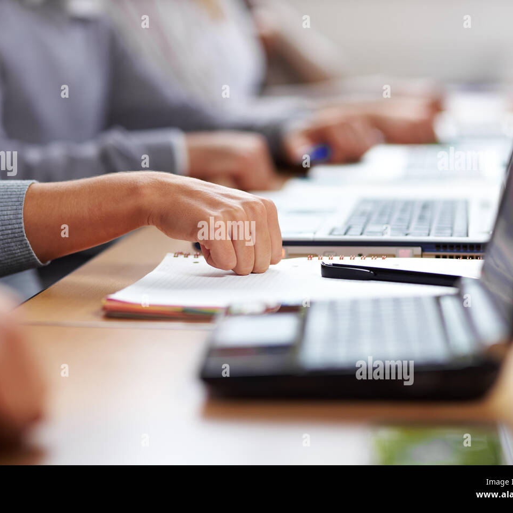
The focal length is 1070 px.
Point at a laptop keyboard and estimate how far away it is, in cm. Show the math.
Position in the image: (386, 331)
Endpoints: (303, 336), (468, 326)
Apparent span = sqrt((468 - 303)**2 + (336 - 326)**2) = 165 px
Real span ~ 12.0 cm
Depth = focal length * real span / apparent span = 1070 * 12.0 / 165 = 77.8 cm
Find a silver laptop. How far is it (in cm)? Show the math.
Position in the image: (393, 215)
Endpoints: (284, 234), (499, 194)
Apparent span = sqrt((499 - 284)**2 + (234 - 194)**2) = 219 px
Real span ~ 24.0 cm
Depth = focal length * real span / apparent span = 1070 * 24.0 / 219 = 117.3 cm
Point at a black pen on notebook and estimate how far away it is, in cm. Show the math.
Position in the image: (386, 274)
Endpoints: (321, 269), (459, 278)
Apparent span = sqrt((459 - 321)**2 + (278 - 269)**2) = 138 px
Real span ~ 12.4 cm
Depth = focal length * real span / apparent span = 1070 * 12.4 / 138 = 96.1 cm
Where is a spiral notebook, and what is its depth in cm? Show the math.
Position in the image: (265, 290)
Endpoints: (105, 298), (479, 270)
Apparent span = sqrt((479 - 105)**2 + (298 - 270)**2) = 375 px
Real span ~ 33.3 cm
Depth = focal length * real span / apparent span = 1070 * 33.3 / 375 = 95.0 cm
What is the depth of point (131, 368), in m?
0.81
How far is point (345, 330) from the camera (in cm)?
78.2
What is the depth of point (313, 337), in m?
0.77
